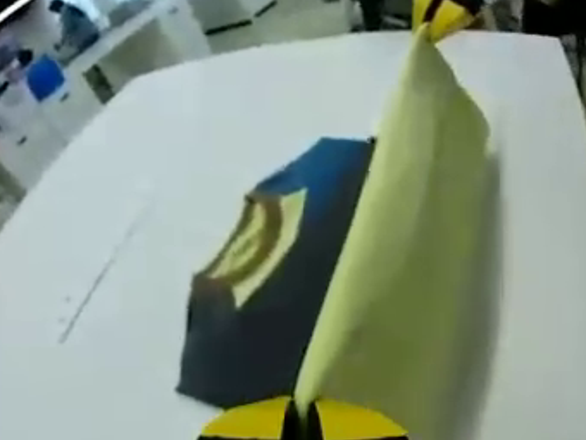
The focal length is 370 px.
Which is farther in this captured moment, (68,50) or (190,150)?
(68,50)

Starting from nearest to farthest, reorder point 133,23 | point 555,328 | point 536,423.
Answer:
point 536,423
point 555,328
point 133,23

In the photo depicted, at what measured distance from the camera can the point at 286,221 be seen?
38.8 cm

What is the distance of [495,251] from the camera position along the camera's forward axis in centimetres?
28.5

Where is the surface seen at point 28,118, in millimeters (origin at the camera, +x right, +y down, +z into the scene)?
(-1685, -683, 1826)

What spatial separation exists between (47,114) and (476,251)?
244.7cm

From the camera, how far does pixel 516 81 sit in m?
0.426

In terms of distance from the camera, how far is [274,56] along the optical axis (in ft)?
2.417

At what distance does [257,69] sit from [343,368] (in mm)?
697

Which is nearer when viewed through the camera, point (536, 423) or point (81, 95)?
point (536, 423)

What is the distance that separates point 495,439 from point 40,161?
246.8 centimetres

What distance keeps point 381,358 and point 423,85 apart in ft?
0.605

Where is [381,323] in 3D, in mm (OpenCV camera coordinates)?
(36, 42, 142)

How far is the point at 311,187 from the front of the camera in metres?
0.409

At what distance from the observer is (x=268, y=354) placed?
29.6cm

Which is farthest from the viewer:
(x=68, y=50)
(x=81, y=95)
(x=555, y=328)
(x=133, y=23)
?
(x=68, y=50)

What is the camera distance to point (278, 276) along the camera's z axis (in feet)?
1.137

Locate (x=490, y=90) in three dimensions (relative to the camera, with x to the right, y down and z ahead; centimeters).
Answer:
(26.9, -18.3, 43.0)

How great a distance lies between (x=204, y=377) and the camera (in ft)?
0.999

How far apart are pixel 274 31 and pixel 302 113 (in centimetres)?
297.5

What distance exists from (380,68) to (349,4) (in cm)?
183.1

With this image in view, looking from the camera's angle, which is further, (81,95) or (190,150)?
(81,95)

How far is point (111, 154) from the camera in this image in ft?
2.367
